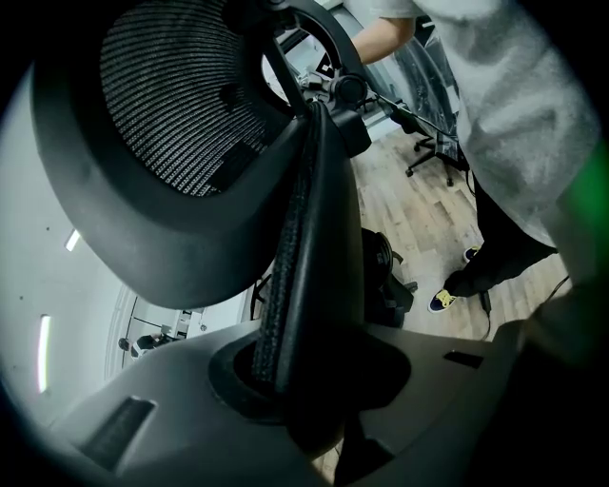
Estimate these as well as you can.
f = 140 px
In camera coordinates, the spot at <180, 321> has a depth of 7.6 ft.
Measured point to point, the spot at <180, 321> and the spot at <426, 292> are 13.3 ft apart.
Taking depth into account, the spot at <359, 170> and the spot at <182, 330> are 14.4 ft apart.
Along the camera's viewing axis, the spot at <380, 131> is 5.2 ft out.
